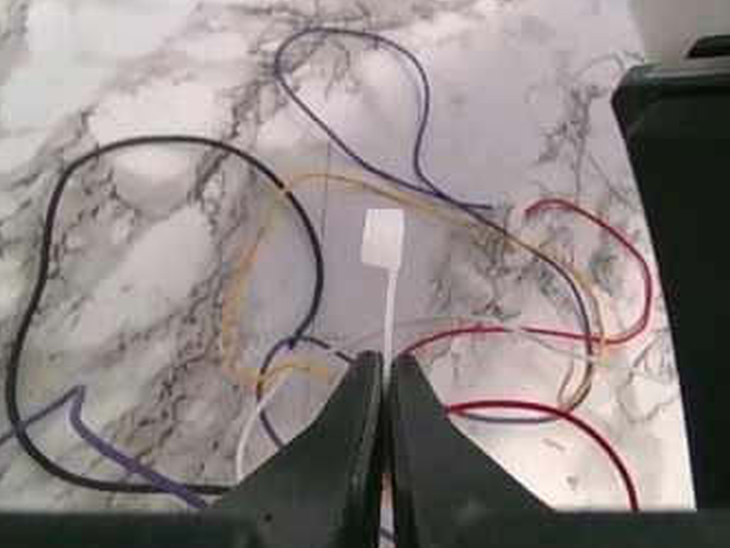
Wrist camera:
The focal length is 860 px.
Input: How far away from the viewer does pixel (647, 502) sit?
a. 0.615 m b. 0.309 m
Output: b
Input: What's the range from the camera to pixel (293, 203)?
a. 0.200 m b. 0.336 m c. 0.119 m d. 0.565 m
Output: b
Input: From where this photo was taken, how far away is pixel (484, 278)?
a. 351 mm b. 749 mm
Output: a
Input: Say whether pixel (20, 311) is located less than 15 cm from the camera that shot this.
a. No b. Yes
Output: a
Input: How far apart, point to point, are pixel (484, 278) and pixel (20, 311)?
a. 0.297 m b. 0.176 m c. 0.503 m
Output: b
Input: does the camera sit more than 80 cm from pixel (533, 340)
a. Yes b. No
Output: b
